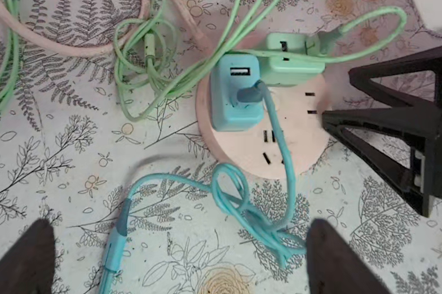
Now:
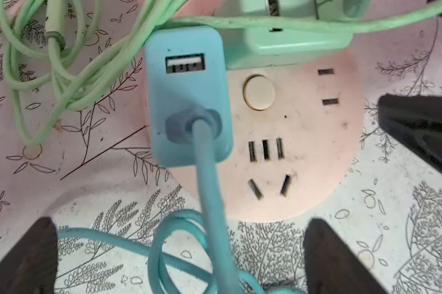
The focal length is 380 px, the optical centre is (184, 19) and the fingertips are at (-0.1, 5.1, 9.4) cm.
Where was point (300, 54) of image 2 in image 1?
[297, 74]
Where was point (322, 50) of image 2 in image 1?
[308, 73]
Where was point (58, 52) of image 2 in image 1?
[154, 67]
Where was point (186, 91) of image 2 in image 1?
[241, 85]
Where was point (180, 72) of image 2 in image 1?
[237, 76]
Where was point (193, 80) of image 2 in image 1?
[244, 80]
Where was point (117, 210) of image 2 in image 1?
[178, 172]
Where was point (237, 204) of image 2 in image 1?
[255, 165]
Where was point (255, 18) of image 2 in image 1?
[275, 52]
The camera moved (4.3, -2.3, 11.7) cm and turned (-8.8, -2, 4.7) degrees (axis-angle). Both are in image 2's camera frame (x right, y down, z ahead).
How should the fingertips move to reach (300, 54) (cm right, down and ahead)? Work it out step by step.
Same point in image 1: (297, 74)
Lens distortion: small, but non-square pixels can throw off triangulation
Depth ≈ 13.7 cm
Right of the camera = (x − centre x) × depth ÷ focal length = (300 − 184) × 13.7 ÷ 380 = 4.2 cm
Down from the camera = (y − centre y) × depth ÷ focal length = (54 − 19) × 13.7 ÷ 380 = 1.3 cm
Offset = (right, down, depth) − fingertips = (4.2, 1.3, 13.7) − (-0.1, 5.1, 9.4) = (4.3, -3.8, 4.3) cm
Between the fingers? no
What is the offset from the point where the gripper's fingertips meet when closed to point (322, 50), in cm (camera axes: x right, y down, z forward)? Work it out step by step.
Same point in image 1: (308, 73)
Lens distortion: small, but non-square pixels can throw off triangulation
Depth ≈ 13.4 cm
Right of the camera = (x − centre x) × depth ÷ focal length = (322 − 184) × 13.4 ÷ 380 = 4.9 cm
Down from the camera = (y − centre y) × depth ÷ focal length = (50 − 19) × 13.4 ÷ 380 = 1.1 cm
Offset = (right, down, depth) − fingertips = (4.9, 1.1, 13.4) − (-0.1, 5.1, 9.4) = (5.0, -4.0, 4.0) cm
Between the fingers? no
